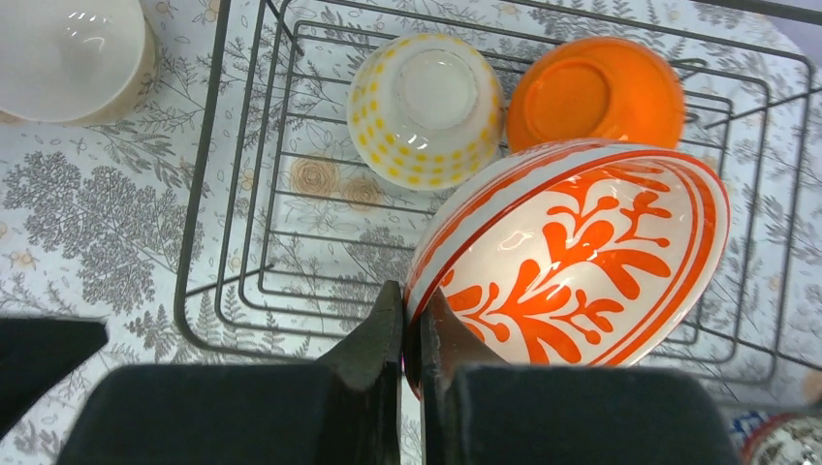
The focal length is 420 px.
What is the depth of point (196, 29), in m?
0.333
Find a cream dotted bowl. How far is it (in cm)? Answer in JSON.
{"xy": [426, 121], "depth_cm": 27.4}
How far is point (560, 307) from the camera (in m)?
0.172
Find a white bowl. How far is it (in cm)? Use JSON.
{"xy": [78, 60], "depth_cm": 32.4}
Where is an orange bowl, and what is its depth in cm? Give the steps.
Location: (600, 89)
Edges: (512, 96), (681, 91)
Size in the image = √((681 - 512)² + (96 - 91)²) = 169 px
True size ≈ 10.1 cm
Depth = focal length · true size / size in the image = 420 · 10.1 / 169 = 25.1 cm
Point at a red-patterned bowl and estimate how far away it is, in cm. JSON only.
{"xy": [569, 249], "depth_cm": 16.5}
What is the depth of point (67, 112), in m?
0.266
